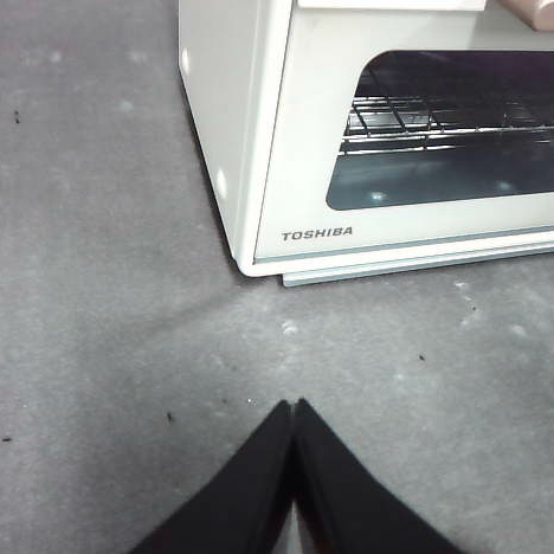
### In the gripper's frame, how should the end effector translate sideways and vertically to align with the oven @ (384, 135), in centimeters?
Shift 6.5 cm right and 3.5 cm up.

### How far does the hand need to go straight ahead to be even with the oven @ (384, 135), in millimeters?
Roughly 306 mm ahead of the tips.

